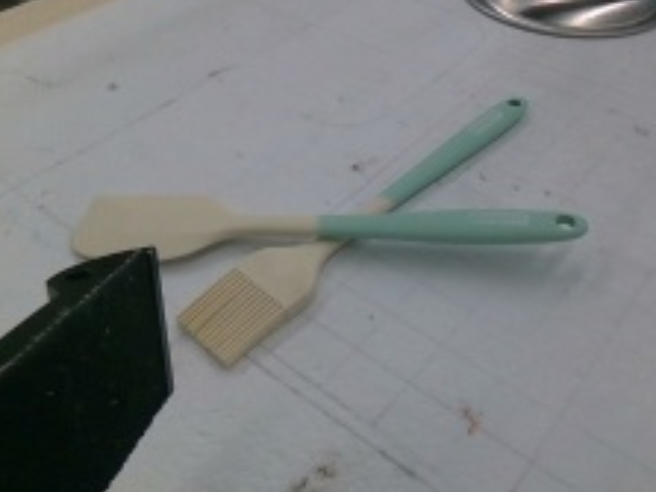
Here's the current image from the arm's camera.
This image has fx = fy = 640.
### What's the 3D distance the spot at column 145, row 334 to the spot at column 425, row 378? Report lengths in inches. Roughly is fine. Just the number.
6

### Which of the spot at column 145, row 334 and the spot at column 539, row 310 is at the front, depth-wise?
spot at column 145, row 334

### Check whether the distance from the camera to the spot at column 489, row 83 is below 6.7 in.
No

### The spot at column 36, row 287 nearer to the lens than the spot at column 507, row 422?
No

